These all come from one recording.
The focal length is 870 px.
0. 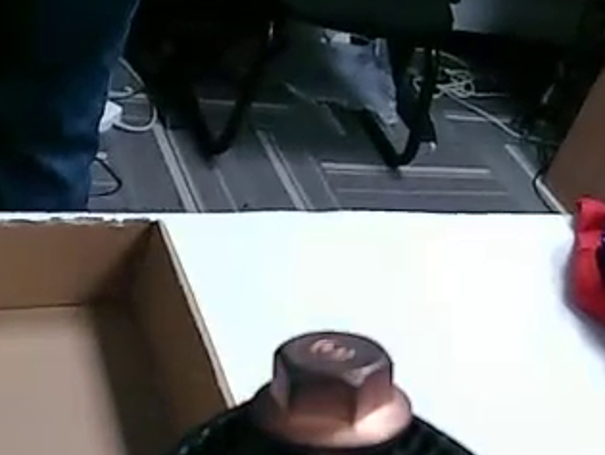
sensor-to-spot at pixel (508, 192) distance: 80.1 inches
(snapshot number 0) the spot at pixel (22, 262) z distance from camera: 16.7 inches
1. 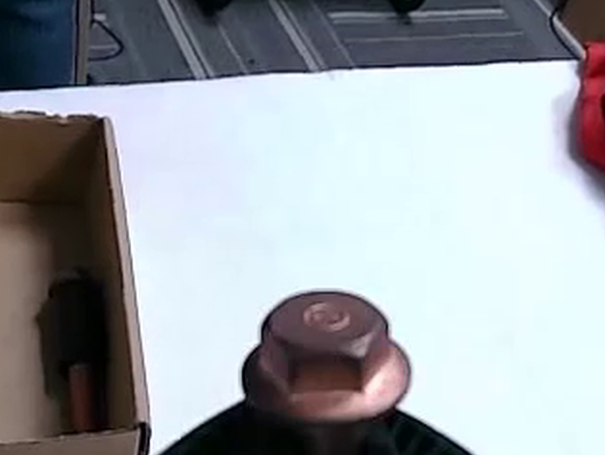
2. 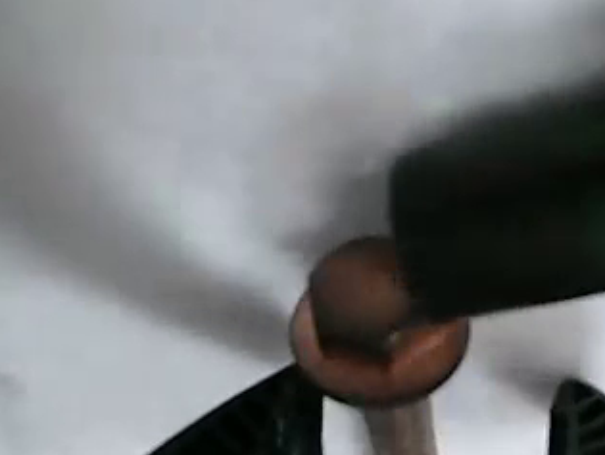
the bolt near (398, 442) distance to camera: 5.2 inches
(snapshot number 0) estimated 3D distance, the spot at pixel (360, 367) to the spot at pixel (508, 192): 77.9 inches
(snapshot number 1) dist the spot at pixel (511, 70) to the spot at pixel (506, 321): 9.4 inches
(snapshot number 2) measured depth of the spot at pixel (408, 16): 3.7 inches
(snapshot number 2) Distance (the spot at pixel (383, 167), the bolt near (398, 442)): 1.9 inches
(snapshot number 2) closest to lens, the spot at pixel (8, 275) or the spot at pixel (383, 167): the spot at pixel (383, 167)
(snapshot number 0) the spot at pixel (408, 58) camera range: 84.0 inches
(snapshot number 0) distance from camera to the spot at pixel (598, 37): 84.8 inches
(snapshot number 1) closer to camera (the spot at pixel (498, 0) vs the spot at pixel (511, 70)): the spot at pixel (511, 70)
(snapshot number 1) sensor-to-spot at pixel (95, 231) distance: 16.6 inches
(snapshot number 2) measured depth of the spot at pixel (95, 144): 4.4 inches
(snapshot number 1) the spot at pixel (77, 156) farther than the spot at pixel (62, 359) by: 2.3 inches
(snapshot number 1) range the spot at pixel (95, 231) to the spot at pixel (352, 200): 5.5 inches
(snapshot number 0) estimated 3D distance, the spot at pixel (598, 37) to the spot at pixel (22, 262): 78.7 inches
